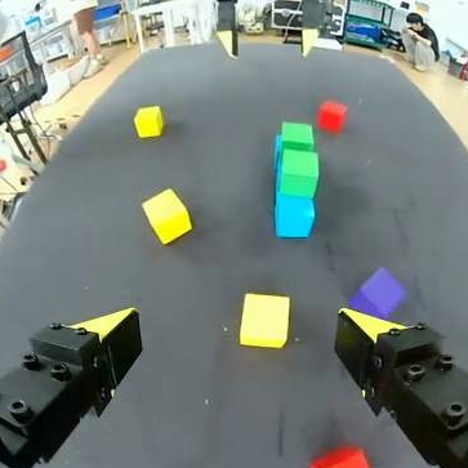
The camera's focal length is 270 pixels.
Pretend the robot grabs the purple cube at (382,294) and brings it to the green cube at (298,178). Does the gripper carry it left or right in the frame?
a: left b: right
a
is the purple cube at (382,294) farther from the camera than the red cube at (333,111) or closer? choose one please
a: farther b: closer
b
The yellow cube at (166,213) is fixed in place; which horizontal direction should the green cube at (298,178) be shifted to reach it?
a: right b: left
b
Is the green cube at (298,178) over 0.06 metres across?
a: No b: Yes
a
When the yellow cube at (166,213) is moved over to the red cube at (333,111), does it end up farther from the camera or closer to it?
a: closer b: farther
b
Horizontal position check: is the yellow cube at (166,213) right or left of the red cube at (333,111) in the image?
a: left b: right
a
